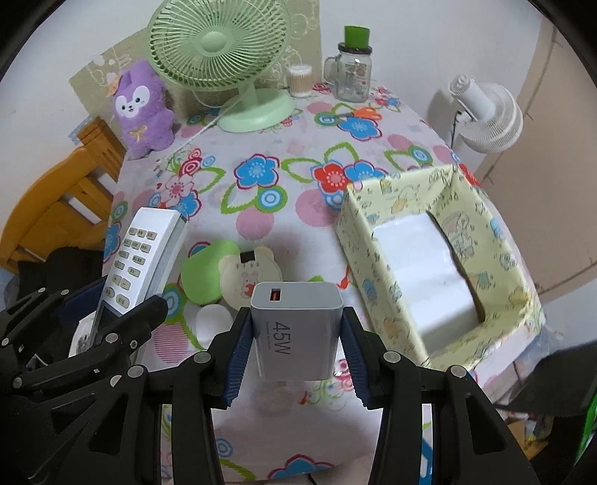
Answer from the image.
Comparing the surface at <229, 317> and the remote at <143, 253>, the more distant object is the surface at <229, 317>.
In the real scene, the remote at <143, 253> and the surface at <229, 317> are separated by 14.9 centimetres, point to point.
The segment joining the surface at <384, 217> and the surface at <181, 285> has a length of 27.7 centimetres.
